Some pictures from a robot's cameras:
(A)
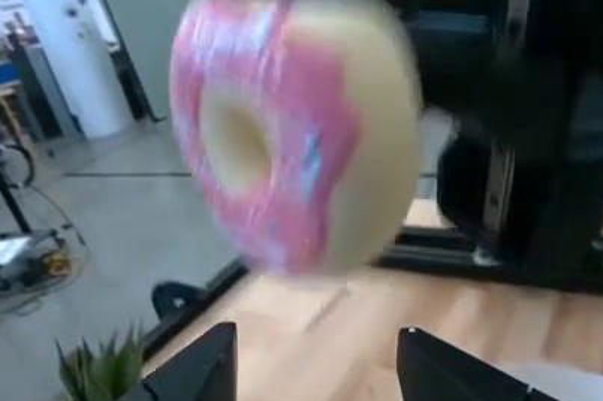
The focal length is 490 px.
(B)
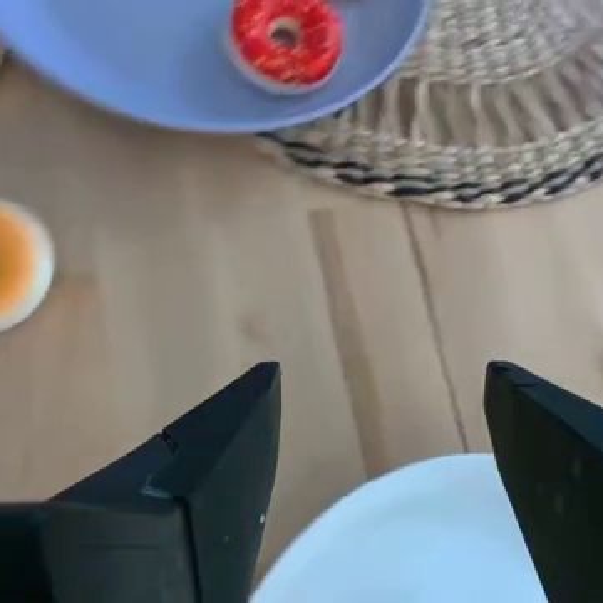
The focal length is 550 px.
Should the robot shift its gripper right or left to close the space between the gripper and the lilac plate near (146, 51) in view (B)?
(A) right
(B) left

(B)

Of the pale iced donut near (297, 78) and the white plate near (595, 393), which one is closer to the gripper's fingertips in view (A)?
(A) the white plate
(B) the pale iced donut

(B)

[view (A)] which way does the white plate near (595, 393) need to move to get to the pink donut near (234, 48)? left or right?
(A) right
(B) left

(B)

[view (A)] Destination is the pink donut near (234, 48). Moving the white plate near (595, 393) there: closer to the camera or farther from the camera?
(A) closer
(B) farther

(A)

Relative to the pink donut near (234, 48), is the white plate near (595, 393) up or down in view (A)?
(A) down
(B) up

(A)

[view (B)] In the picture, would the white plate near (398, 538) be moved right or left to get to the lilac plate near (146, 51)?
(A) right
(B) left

(B)

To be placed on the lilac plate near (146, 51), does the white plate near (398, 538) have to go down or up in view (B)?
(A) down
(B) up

(B)

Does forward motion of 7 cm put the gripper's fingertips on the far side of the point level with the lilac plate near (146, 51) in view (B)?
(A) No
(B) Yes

(A)

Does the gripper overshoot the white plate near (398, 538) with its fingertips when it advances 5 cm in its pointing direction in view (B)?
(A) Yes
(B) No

(B)

